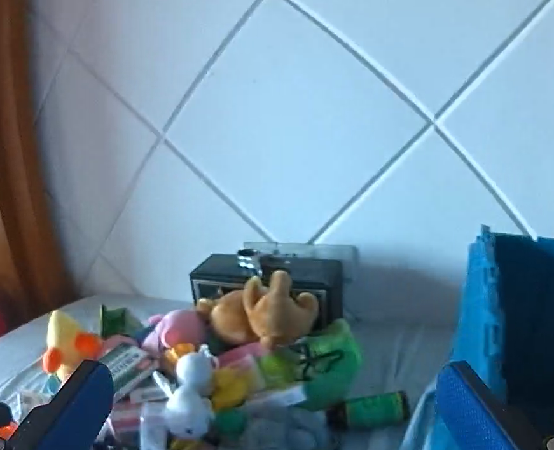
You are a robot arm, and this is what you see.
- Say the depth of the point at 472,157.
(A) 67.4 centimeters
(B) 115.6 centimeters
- A
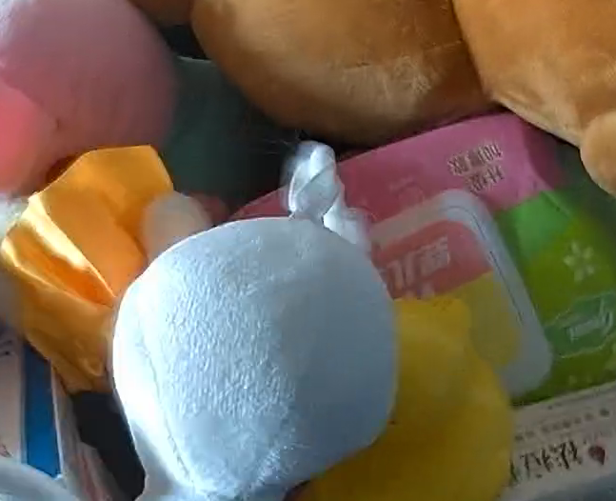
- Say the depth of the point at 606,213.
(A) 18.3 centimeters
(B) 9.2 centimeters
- A
